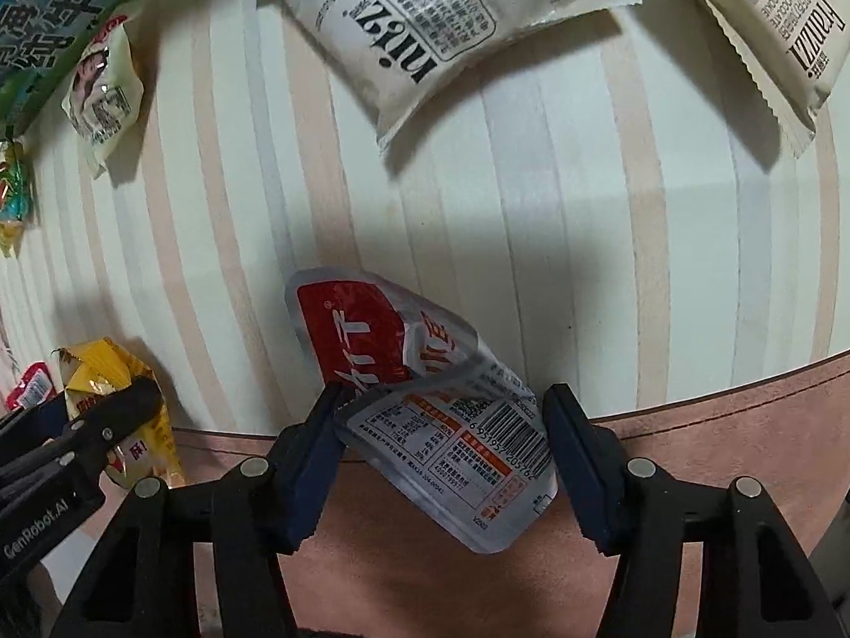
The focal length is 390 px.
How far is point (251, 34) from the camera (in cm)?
10.6
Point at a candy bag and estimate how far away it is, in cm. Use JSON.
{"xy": [139, 449], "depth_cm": 12.9}
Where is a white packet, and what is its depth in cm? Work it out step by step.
Location: (447, 423)
Endpoints: (363, 456), (473, 329)
Size in the image = sqrt((473 - 363)^2 + (456 - 329)^2) = 168 px
Real size ≈ 4.7 cm
Depth = focal length * real size / size in the image = 390 * 4.7 / 168 = 10.9 cm
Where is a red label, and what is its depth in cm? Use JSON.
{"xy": [356, 333], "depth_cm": 11.9}
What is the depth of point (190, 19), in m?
0.11
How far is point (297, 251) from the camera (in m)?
0.13
